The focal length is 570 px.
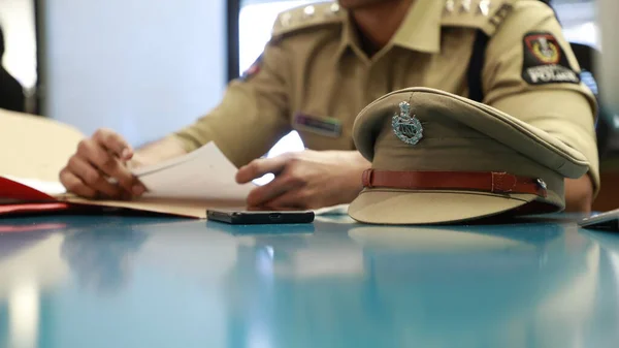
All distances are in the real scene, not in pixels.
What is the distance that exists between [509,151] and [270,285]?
1.00 ft

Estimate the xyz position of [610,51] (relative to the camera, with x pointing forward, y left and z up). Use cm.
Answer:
(84, -44, 18)

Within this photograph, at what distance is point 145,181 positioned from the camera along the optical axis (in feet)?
2.31

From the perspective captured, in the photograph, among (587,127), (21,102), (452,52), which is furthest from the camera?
(21,102)

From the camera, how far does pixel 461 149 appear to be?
476 millimetres

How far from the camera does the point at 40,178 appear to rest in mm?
908

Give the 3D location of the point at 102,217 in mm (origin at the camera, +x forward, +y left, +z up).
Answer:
(614, 221, -46)

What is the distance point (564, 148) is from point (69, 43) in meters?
1.49

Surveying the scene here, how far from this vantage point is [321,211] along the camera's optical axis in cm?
60

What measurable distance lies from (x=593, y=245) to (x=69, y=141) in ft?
3.31

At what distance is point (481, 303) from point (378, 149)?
0.34 m

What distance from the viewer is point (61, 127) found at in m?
1.17

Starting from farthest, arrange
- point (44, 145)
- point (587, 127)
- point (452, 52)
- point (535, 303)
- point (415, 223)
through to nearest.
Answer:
point (44, 145) → point (452, 52) → point (587, 127) → point (415, 223) → point (535, 303)

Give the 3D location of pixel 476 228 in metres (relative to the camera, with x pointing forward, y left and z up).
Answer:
(0.46, -0.13, -0.04)

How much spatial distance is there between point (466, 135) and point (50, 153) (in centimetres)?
81

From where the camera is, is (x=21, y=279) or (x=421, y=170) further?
(x=421, y=170)

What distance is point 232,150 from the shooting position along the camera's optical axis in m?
1.11

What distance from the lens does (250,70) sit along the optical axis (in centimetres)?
120

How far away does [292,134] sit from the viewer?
123 cm

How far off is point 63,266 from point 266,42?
0.94 meters

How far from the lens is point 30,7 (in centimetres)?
152

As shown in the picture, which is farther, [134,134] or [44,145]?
[134,134]

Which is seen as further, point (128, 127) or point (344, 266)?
point (128, 127)
